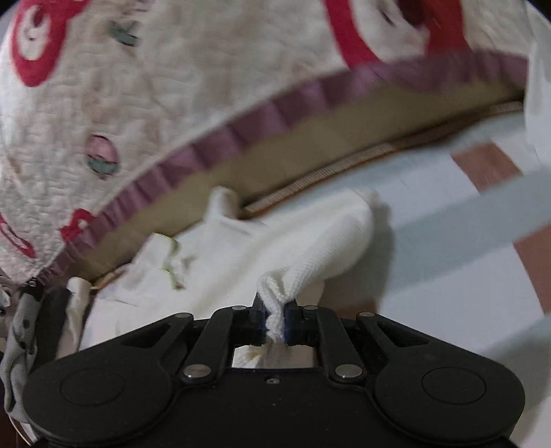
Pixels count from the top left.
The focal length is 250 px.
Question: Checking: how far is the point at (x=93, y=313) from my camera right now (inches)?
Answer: 19.4 in

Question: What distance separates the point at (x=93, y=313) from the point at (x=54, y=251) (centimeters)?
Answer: 19.3 cm

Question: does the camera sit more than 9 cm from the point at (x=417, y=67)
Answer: Yes

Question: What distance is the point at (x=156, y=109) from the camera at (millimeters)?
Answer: 271 mm

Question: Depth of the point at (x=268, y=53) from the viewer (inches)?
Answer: 8.8 in

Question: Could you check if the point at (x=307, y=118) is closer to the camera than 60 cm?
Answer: Yes

